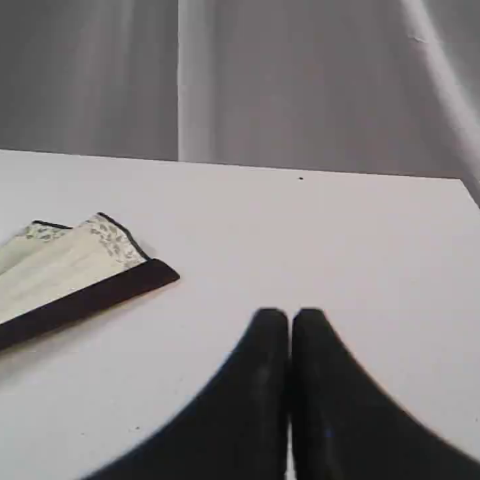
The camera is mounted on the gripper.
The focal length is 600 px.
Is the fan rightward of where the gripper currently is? no
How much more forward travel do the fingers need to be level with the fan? 32.2 cm
